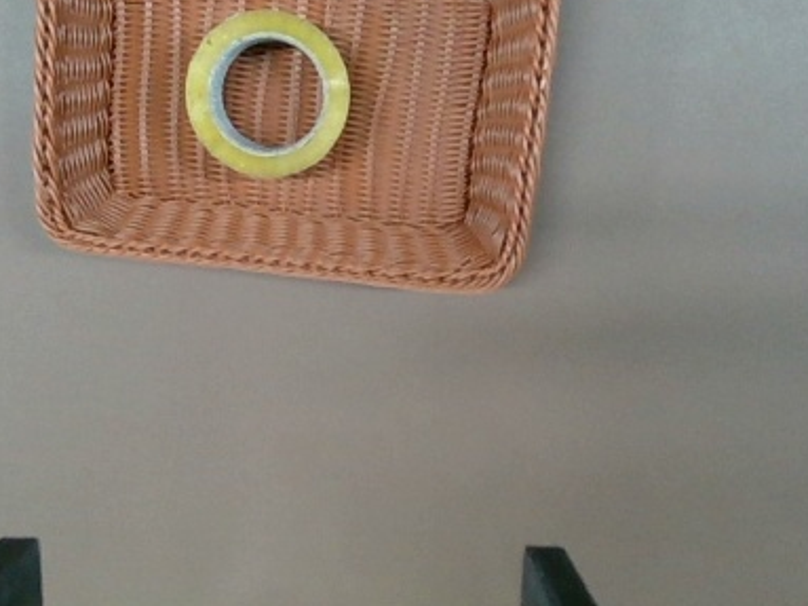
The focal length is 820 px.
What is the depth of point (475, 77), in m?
0.602
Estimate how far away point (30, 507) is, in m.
0.685
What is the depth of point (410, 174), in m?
0.618
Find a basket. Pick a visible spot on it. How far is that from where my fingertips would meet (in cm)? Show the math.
Where the fingertips would meet: pixel (284, 590), depth ≈ 16.4 cm
Basket: pixel (435, 7), depth ≈ 59.2 cm
Forward = object depth - fingertip depth = 59.2 - 16.4 = 42.8 cm
Right of the fingertips ≈ 8.3 cm
Down from the fingertips ≈ -26.1 cm
Total distance = √(forward² + right² + down²) = √(42.8² + 8.3² + (-26.1)²) = 50.8 cm
